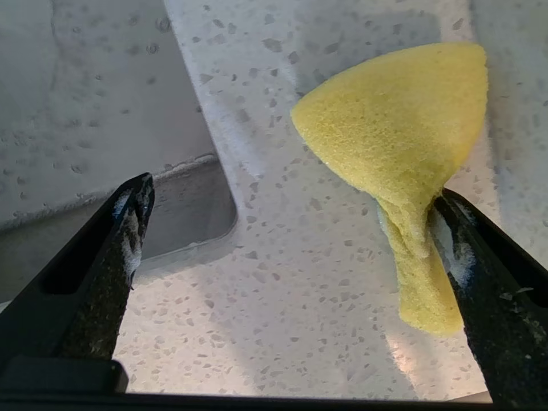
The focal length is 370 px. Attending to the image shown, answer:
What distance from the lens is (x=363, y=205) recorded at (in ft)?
0.501

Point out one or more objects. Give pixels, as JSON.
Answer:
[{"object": "yellow sponge", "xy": [393, 126]}]

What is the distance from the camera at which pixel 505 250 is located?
9.3 centimetres

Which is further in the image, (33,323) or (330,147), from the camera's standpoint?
(330,147)

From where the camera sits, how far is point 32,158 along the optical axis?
34.4 centimetres

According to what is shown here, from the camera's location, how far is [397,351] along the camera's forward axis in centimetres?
17.1

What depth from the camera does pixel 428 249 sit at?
0.123m

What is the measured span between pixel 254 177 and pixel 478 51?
8.7 cm

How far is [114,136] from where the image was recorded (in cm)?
34.4

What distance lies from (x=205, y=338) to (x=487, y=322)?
0.395 ft

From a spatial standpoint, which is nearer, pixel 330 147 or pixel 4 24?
pixel 330 147

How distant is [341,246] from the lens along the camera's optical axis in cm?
15.8

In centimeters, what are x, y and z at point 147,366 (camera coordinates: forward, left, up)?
(17.4, 6.1, -7.7)

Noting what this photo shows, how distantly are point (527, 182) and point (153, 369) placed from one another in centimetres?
17.3

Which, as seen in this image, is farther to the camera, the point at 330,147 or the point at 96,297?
the point at 330,147

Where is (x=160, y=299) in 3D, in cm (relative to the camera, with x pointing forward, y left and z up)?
(16.5, 5.1, -4.3)

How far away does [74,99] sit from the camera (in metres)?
0.335

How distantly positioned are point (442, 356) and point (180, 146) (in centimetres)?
27.3
